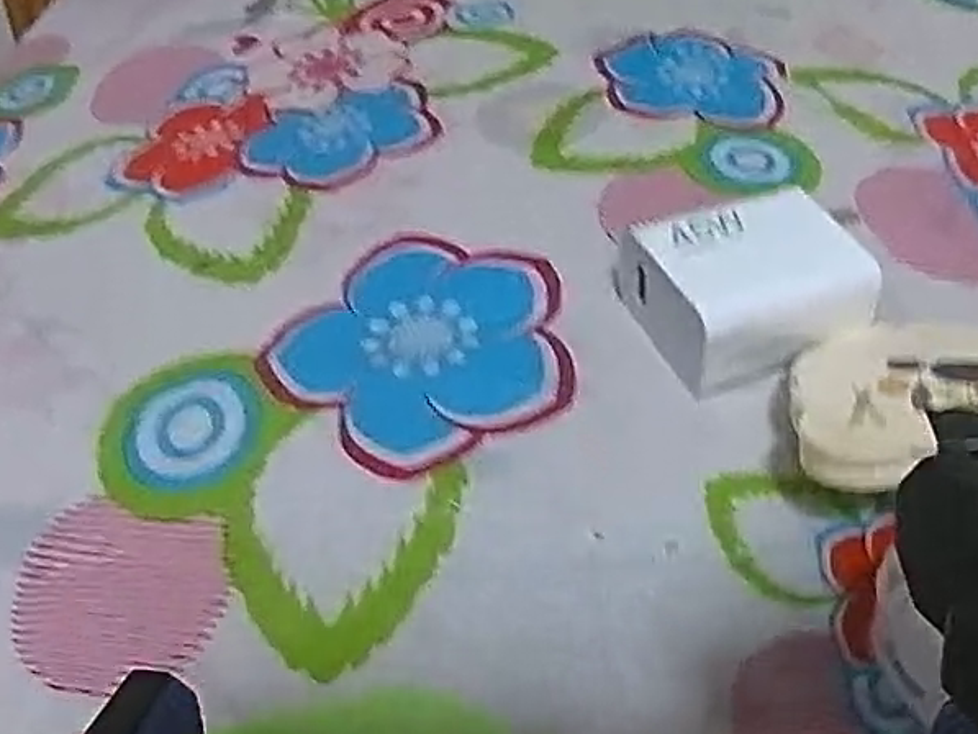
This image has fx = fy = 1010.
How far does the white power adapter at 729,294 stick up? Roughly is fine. I'd say 26 millimetres.
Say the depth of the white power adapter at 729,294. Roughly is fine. Somewhere near 247 millimetres.
